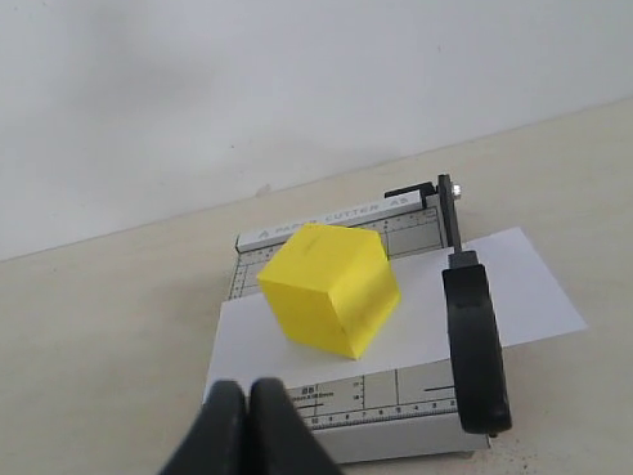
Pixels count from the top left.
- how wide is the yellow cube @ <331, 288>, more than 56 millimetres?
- yes
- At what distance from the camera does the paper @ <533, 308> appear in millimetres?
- 426 millimetres
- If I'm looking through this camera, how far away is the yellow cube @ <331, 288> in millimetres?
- 377 millimetres
